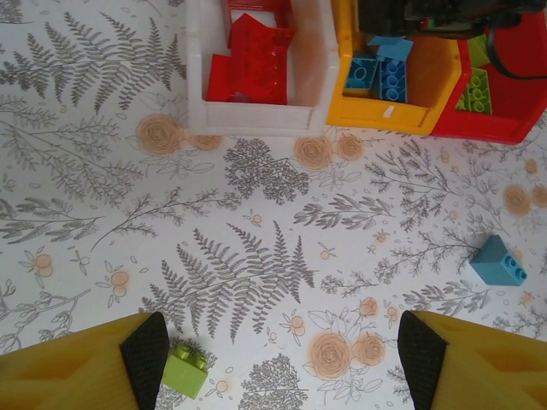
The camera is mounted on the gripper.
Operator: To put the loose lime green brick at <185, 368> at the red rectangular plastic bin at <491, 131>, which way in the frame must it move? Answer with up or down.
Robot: up
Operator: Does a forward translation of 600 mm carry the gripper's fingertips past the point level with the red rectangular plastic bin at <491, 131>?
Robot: Yes.
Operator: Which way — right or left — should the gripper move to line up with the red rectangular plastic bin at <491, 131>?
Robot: right
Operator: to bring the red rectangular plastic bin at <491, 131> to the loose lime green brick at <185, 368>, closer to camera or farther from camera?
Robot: closer
